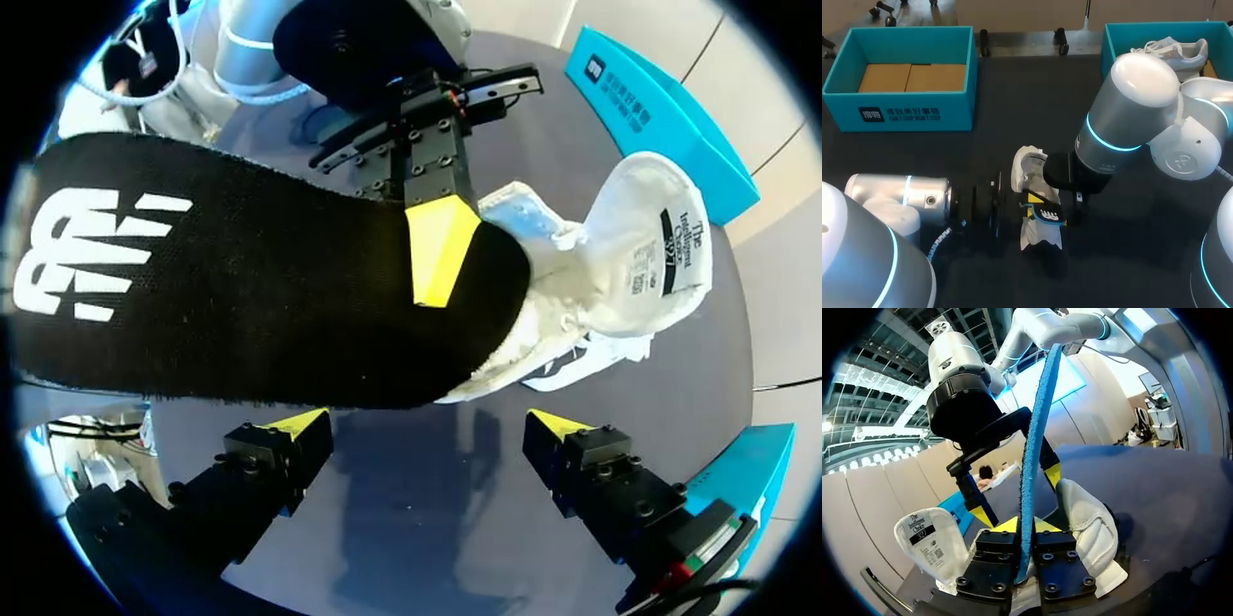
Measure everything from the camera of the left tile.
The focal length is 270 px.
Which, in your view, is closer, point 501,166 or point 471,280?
point 471,280

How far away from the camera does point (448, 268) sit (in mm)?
94

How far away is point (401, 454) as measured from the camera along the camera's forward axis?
0.19m

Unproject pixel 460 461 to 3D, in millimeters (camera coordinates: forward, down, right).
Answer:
(189, 114, 25)

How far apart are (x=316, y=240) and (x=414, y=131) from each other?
74 mm

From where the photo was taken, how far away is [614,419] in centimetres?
19.8

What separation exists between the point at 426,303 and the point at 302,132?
0.33 meters

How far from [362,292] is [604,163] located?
383 millimetres

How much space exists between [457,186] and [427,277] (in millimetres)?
34

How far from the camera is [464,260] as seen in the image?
0.340 ft

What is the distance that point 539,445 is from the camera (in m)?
0.09

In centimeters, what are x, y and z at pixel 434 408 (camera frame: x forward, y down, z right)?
(19.7, 7.1, 0.4)

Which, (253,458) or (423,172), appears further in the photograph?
(423,172)

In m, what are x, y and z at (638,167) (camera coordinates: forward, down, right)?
(0.067, -0.056, 0.080)

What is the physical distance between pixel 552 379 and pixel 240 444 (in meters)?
0.19

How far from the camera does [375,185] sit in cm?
10.7

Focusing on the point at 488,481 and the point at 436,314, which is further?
the point at 488,481

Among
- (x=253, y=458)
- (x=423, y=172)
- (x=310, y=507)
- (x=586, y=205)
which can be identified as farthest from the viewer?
(x=586, y=205)

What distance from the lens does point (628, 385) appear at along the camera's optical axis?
205 millimetres

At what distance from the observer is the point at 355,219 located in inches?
2.83

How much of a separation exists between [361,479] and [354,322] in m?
0.17

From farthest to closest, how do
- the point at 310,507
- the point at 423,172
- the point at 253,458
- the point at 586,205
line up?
the point at 586,205, the point at 310,507, the point at 423,172, the point at 253,458

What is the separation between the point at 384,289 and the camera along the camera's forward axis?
81 mm
